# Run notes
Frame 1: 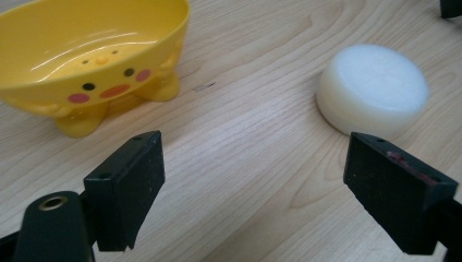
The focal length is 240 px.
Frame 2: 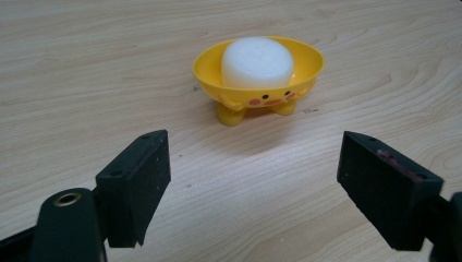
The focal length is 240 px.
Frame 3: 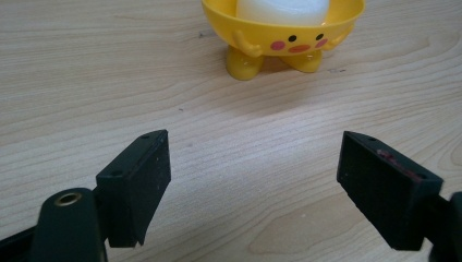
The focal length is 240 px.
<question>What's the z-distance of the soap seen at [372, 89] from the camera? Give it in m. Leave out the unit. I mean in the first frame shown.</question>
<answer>0.148</answer>
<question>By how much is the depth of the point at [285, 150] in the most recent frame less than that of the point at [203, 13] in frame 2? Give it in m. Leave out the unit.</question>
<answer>0.196</answer>
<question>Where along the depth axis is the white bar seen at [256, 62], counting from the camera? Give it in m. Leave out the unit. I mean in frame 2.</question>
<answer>0.204</answer>
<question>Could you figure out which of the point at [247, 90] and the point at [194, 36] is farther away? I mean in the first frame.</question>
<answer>point at [194, 36]</answer>
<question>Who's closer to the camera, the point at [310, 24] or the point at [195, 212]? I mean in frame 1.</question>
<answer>point at [195, 212]</answer>
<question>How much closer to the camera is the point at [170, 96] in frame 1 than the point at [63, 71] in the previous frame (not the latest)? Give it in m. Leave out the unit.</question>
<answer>0.091</answer>
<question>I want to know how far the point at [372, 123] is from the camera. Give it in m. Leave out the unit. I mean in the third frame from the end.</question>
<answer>0.149</answer>
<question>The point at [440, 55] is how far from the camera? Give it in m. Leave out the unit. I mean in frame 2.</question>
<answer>0.352</answer>
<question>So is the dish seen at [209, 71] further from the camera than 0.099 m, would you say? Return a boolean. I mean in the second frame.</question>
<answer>true</answer>
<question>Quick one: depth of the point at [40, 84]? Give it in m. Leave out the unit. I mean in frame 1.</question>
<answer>0.110</answer>
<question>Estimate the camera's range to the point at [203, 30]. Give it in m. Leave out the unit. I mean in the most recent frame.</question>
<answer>0.226</answer>
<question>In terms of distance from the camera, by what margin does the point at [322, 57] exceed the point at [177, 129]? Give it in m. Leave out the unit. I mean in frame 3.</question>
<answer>0.044</answer>
